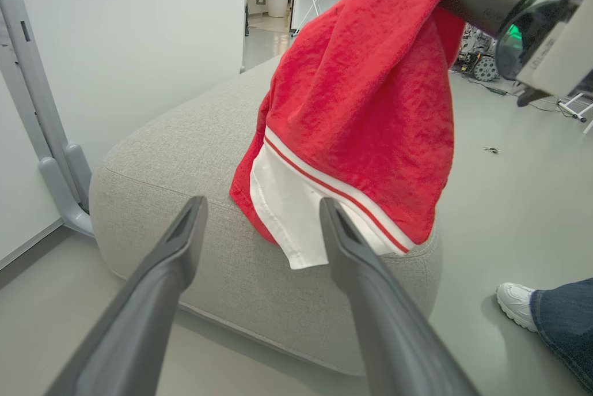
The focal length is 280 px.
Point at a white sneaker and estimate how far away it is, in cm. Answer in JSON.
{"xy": [514, 304], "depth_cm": 60.4}
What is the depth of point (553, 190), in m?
1.106
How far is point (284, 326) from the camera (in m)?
0.399
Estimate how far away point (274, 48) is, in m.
3.265
